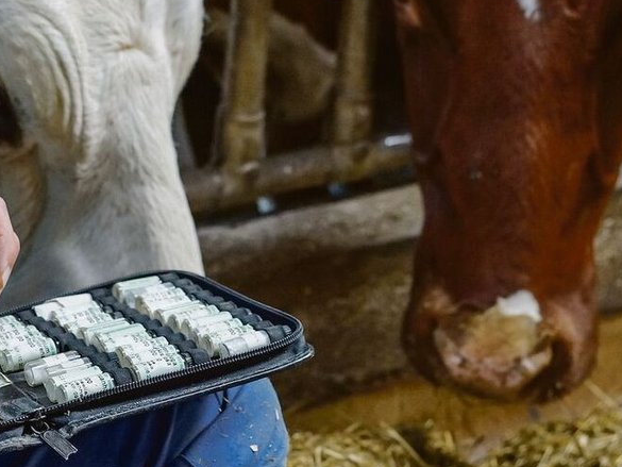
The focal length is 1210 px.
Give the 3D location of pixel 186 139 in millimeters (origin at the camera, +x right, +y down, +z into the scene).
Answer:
(-280, -210, 2712)

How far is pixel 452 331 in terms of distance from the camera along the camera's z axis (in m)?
2.21

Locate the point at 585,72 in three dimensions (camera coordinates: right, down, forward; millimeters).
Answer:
(479, -281, 2150)

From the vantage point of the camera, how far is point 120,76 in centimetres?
150

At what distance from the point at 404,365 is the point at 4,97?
59.3 inches

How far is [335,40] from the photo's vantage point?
10.3 ft

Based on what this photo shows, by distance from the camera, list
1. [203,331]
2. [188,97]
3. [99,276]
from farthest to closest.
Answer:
1. [188,97]
2. [99,276]
3. [203,331]

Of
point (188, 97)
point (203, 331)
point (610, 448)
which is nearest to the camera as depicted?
point (203, 331)

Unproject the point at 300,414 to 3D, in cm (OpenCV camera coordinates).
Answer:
(-2, 39, 264)

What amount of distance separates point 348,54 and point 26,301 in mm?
1327

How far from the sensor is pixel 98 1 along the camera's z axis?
1.48 m

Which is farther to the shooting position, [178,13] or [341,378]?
[341,378]

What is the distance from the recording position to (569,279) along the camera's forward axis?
7.52 ft

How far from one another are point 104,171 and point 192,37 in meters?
0.24

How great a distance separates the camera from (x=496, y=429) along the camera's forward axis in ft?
9.13

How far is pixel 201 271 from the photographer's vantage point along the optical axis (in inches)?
64.9

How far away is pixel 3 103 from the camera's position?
147cm

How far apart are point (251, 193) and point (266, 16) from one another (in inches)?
14.9

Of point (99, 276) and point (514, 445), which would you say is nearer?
point (99, 276)

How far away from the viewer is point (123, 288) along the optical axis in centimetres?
136

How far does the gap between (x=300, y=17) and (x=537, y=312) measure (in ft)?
3.86

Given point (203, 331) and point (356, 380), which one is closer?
point (203, 331)

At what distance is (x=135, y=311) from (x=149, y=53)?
1.27 feet
